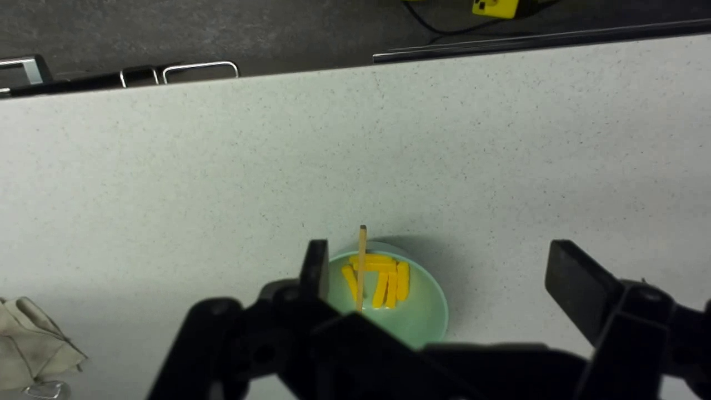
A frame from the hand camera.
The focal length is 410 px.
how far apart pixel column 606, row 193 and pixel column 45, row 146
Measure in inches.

25.4in

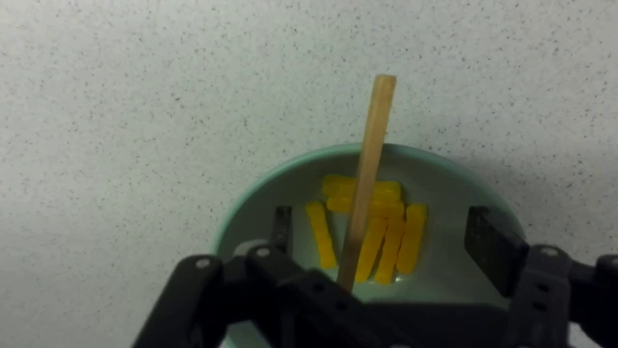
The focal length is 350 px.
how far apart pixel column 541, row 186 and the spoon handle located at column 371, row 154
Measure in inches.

6.5in

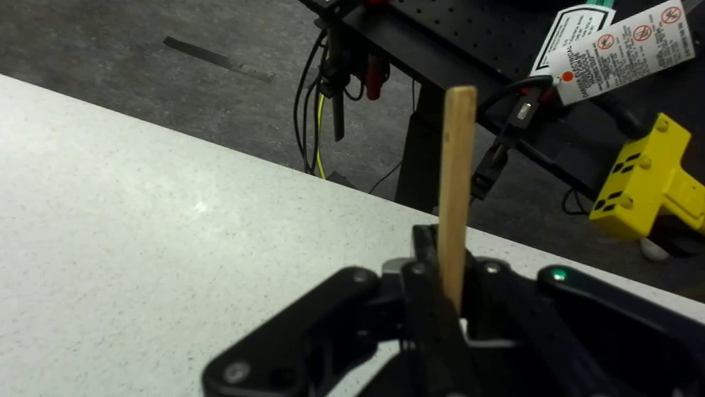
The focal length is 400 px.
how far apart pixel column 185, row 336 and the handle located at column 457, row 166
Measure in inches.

9.8in

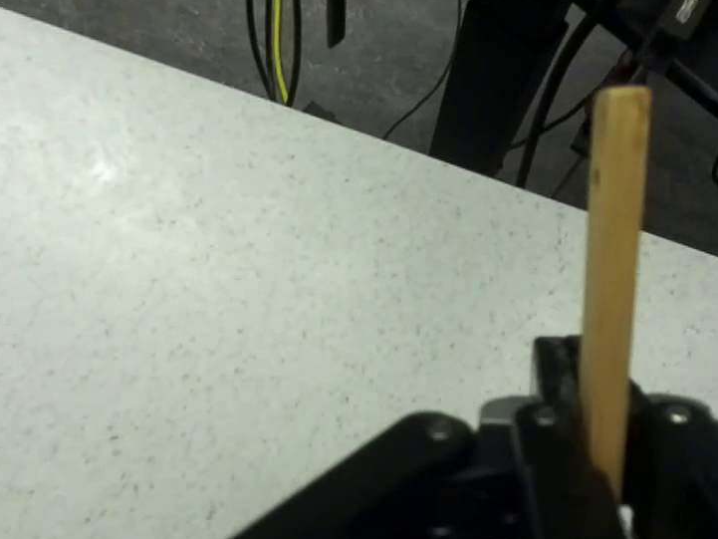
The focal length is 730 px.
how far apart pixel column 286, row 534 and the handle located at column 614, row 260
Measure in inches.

2.5in

